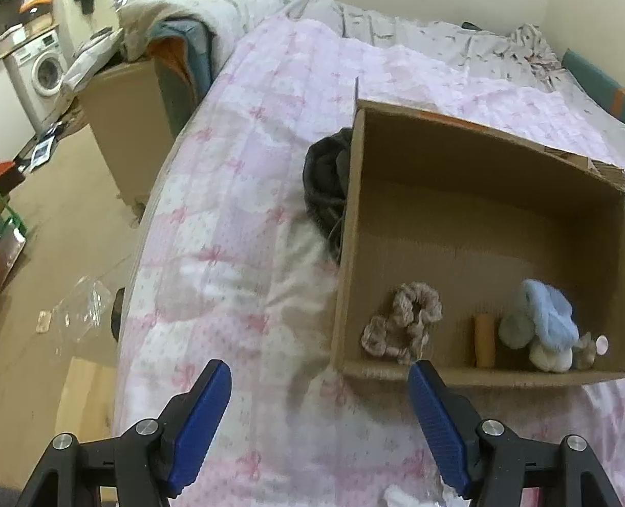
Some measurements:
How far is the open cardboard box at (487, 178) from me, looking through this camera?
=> Its depth is about 26.1 centimeters.
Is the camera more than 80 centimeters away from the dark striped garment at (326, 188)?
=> no
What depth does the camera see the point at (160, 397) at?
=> Roughly 22.1 centimeters from the viewpoint.
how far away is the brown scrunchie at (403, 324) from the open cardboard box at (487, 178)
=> Close to 16.1 centimeters.
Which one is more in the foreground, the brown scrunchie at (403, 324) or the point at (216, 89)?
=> Should be the brown scrunchie at (403, 324).
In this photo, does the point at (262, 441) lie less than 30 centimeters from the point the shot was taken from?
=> yes
